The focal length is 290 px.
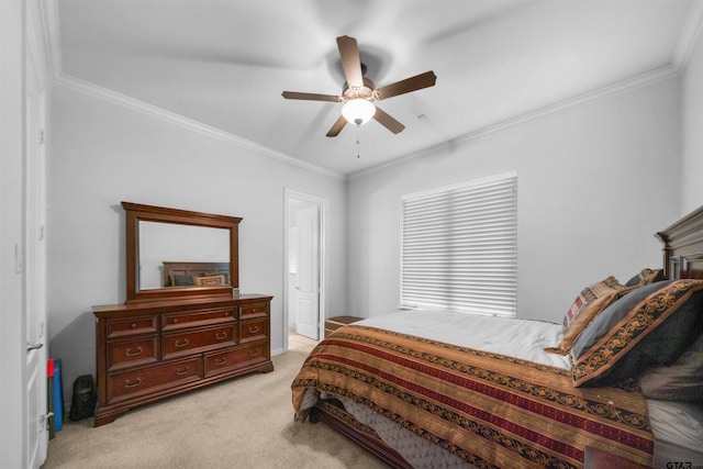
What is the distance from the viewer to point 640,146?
2.48 meters

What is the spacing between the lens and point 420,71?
2344mm

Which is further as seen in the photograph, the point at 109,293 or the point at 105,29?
the point at 109,293

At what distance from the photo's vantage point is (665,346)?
1075 mm

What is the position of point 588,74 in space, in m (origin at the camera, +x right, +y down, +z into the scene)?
(1.97, -1.33, 2.39)

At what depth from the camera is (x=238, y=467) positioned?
1.80m

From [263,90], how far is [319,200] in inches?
87.3

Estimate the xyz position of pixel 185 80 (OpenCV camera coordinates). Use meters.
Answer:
(-1.44, -1.33, 2.48)

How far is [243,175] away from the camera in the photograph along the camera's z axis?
147 inches

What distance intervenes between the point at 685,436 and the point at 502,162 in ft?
9.28

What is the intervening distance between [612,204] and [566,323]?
1359 mm

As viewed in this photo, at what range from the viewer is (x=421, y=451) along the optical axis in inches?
61.9

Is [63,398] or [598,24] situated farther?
[63,398]

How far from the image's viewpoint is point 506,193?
10.9 feet

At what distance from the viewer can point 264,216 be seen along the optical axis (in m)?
3.94

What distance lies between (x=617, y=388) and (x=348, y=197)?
4307mm

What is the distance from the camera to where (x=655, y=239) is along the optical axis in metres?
2.41

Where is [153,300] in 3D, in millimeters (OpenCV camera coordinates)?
(-1961, 652, 2844)

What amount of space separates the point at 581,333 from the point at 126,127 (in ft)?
13.1

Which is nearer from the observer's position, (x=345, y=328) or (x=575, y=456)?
(x=575, y=456)

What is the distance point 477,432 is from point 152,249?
3.16m

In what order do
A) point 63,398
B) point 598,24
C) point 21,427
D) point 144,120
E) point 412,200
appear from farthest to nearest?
1. point 412,200
2. point 144,120
3. point 63,398
4. point 598,24
5. point 21,427

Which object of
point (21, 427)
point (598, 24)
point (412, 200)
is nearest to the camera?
point (21, 427)
